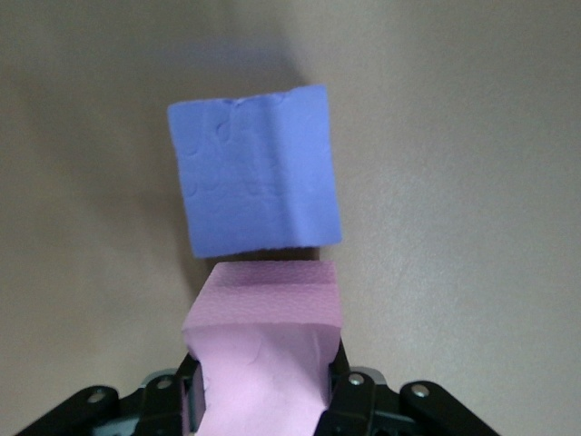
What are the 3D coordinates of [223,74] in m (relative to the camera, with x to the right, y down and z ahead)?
(-0.035, -0.073, 0.176)

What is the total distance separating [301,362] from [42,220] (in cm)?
17.2

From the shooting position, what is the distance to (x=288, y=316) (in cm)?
12.4

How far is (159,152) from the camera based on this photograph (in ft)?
0.61

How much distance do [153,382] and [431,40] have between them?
7.38 inches

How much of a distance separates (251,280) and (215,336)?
34 mm

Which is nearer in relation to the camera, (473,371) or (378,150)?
(378,150)

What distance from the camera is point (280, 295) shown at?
0.14m

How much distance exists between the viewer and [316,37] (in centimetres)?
17.0

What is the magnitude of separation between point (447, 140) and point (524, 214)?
0.06m

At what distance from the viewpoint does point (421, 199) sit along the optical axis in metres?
0.19

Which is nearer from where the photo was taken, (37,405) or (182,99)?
(182,99)

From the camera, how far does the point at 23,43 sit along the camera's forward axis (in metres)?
0.18

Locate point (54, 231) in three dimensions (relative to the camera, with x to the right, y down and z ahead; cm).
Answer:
(-13.7, 0.7, 20.0)

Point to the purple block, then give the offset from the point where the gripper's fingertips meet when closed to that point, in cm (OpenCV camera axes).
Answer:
(254, 182), offset (-0.3, -7.3, -3.7)

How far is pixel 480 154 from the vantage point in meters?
0.18

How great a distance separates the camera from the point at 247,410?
5.11 inches

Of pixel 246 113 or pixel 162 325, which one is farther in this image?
pixel 162 325
